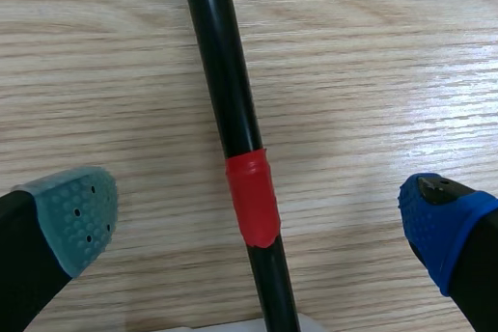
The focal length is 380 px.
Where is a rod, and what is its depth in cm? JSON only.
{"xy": [224, 69], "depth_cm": 10.0}
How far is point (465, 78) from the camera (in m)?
0.15
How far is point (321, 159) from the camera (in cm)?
15.0
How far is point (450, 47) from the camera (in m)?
0.14
